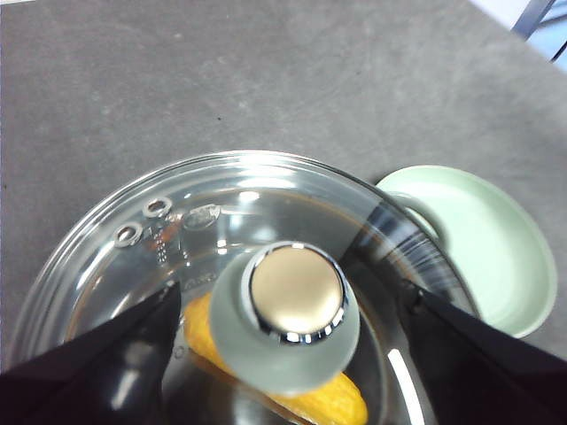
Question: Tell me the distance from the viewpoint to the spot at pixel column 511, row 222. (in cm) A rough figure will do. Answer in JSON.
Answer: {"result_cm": 47}

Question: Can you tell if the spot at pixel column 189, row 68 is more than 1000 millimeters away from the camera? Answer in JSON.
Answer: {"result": false}

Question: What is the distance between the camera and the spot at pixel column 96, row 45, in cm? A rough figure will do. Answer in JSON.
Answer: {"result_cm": 53}

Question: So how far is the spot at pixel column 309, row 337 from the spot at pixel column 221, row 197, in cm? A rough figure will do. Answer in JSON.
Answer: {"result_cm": 14}

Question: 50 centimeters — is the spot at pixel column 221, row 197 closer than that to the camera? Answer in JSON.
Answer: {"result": true}

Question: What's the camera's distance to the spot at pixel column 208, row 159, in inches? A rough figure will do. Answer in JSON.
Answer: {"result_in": 11}

